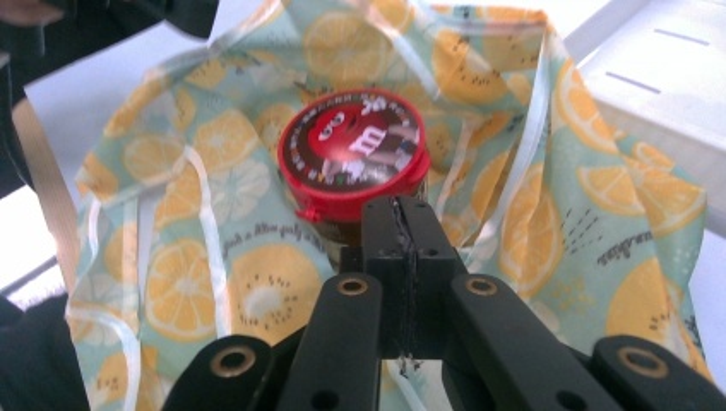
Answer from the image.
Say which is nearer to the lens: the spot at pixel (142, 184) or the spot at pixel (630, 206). Should be the spot at pixel (630, 206).
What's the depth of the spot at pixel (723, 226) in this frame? 18.7 cm.
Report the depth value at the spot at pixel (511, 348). About 5.5 cm.
